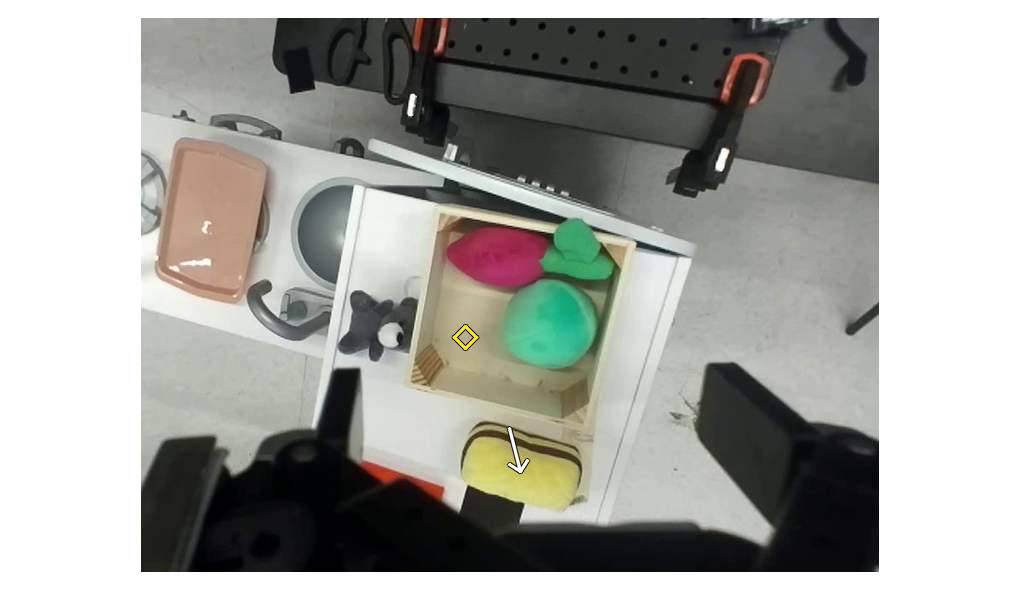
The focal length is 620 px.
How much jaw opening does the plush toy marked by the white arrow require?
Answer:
2.1in
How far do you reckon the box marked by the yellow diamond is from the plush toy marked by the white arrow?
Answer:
4.4in
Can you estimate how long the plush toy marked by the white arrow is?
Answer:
3.5in
